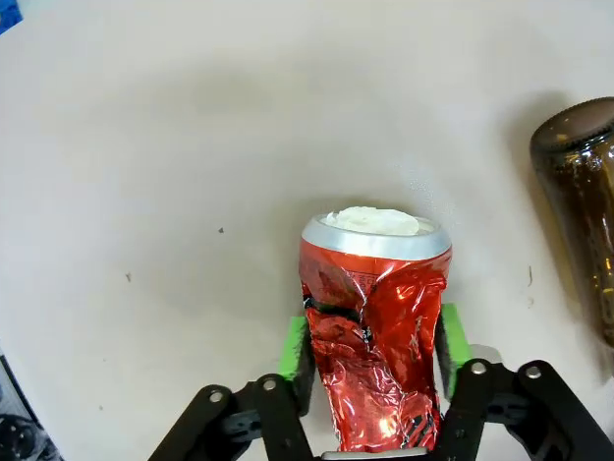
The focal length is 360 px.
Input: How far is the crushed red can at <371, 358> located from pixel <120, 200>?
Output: 4.7 inches
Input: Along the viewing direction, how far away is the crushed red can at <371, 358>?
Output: 4.5 inches
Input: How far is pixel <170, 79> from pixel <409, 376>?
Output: 5.7 inches
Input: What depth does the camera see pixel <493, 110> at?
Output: 5.2 inches
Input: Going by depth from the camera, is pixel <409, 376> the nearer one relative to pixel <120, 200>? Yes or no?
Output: Yes
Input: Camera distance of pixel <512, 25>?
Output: 4.9 inches
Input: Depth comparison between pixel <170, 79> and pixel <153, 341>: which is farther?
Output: Pixel <153, 341>
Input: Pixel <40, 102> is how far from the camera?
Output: 5.0 inches
